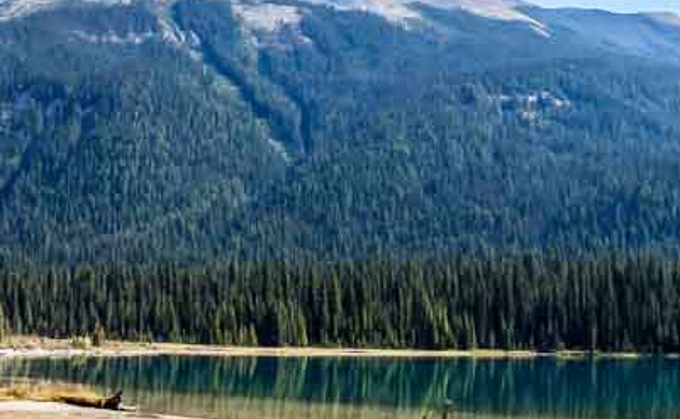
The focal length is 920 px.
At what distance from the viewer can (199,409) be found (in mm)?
50067

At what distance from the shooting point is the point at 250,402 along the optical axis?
55910 millimetres

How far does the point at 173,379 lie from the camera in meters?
75.1

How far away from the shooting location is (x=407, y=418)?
153 feet

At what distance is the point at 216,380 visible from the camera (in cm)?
7408

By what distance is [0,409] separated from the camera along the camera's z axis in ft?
119

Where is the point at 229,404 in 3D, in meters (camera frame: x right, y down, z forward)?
(-6.42, 11.37, 54.13)

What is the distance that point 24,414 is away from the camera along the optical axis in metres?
34.5

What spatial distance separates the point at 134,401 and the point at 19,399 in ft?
37.0

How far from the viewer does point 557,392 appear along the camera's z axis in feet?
215

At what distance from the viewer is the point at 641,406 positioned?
5596 centimetres

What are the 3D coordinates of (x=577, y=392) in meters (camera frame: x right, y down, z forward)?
(16.83, 12.96, 65.57)

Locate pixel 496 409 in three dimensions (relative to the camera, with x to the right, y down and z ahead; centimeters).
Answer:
(892, 1142, 5290)

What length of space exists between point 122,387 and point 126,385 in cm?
223

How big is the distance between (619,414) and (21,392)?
31404 mm
